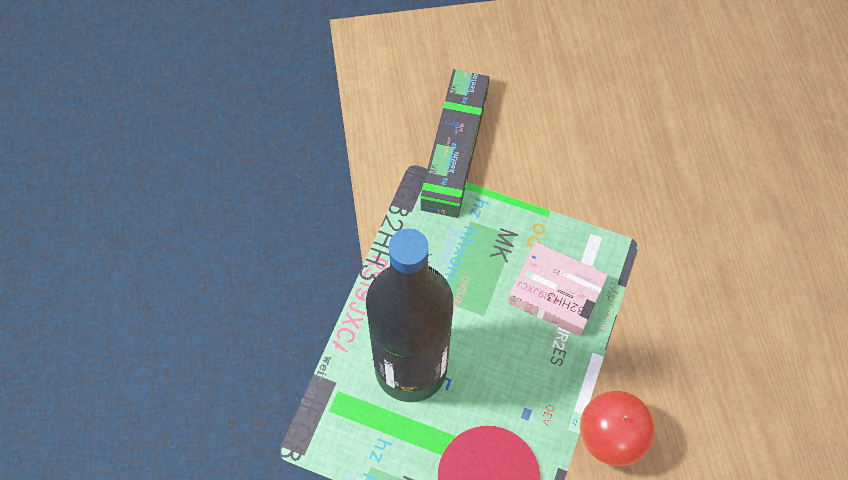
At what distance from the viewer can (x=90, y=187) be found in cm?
178.5

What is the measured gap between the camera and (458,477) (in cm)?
91.7

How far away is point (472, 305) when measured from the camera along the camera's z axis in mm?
998

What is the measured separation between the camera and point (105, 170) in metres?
1.80

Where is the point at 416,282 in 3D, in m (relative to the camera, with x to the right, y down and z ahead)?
(-0.006, 0.033, 0.725)

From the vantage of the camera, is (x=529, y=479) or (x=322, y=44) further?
(x=322, y=44)

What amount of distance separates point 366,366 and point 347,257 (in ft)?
2.52

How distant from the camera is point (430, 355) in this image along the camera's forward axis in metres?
0.83

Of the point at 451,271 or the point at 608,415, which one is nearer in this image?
the point at 608,415

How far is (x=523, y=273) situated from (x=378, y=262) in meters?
0.16

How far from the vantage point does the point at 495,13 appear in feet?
3.82

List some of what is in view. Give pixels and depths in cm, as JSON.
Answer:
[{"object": "box", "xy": [454, 144], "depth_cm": 104.0}]

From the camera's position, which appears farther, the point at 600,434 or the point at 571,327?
the point at 571,327

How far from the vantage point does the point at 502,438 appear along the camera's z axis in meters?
0.93

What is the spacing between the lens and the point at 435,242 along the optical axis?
40.54 inches

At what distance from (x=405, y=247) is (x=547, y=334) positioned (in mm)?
337

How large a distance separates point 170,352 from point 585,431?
0.96 m

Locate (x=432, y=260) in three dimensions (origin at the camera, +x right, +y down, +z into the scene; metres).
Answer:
(0.009, 0.023, 1.020)
